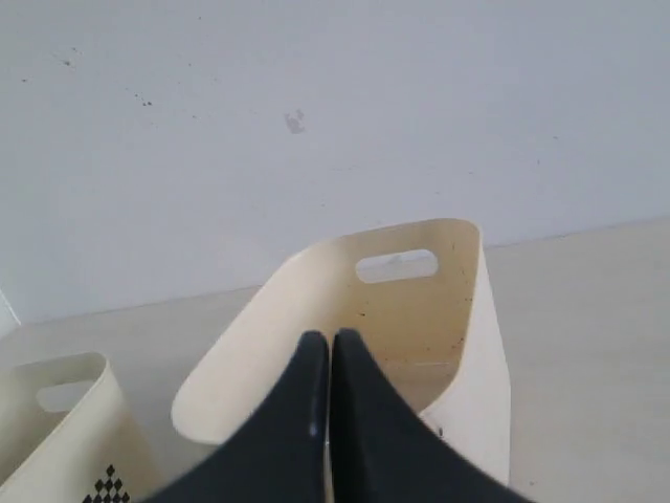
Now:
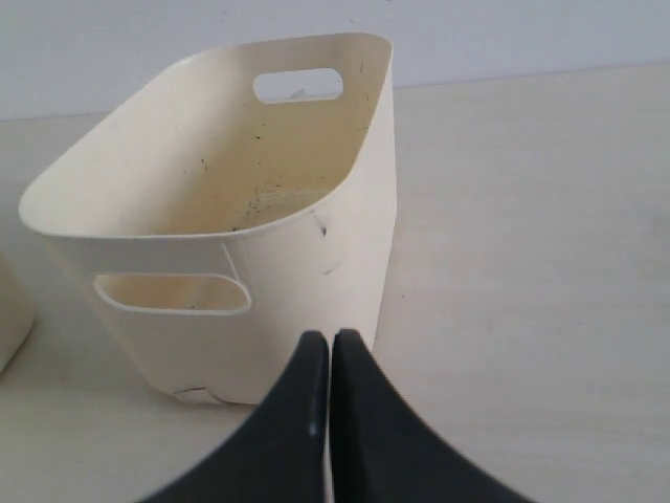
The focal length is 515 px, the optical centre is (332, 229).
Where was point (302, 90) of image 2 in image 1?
[397, 258]
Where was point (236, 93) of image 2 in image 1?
[340, 278]
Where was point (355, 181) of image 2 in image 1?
[465, 375]
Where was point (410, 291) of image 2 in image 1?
[538, 474]
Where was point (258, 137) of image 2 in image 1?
[362, 314]
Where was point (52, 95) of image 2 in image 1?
[180, 284]
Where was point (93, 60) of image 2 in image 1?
[215, 251]
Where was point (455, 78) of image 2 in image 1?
[547, 233]
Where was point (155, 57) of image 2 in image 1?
[266, 243]
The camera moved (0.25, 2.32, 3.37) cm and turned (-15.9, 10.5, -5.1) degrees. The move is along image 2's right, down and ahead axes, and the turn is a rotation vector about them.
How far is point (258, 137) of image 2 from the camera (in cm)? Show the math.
Same point in image 1: (362, 314)
Lens distortion: small
Without the rotation = (362, 314) rotated by (15.9, -10.5, 5.1) degrees = (266, 168)
Shift in y = 168 - 137 = 31 px
Pixels from centre = 168 - 229 = -61 px
Depth = (focal length * move down - pixels from centre * move ahead) / shift = (515 * 2.32 - (-61) * 3.37) / 31 = (1194.8 - (-205.57)) / 31 = 1400.37 / 31 = 45.2 cm
